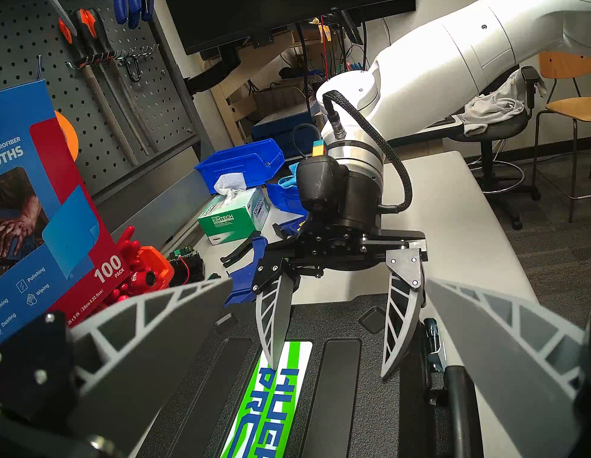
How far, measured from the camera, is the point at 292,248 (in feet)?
0.882

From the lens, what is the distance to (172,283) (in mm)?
543

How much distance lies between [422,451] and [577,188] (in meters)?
2.363

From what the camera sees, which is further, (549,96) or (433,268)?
(549,96)

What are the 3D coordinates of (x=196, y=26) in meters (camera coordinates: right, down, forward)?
(-0.188, -0.365, 0.482)

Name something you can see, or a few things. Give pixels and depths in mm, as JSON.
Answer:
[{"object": "label", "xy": [263, 422], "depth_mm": 190}]

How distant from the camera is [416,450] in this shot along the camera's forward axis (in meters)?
0.145

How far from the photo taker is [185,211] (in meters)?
0.664

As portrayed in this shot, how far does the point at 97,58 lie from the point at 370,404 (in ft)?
2.156

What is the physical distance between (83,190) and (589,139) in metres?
3.105

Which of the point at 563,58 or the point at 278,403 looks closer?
the point at 278,403

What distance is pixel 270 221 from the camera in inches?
26.70

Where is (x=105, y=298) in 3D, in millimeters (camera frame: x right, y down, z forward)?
(-212, 78, 318)

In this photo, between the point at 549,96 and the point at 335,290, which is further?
the point at 549,96

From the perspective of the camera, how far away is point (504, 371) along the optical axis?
0.062 meters

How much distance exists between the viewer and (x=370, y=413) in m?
0.171

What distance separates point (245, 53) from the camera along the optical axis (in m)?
0.864

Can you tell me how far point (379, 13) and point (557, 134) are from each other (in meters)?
1.758
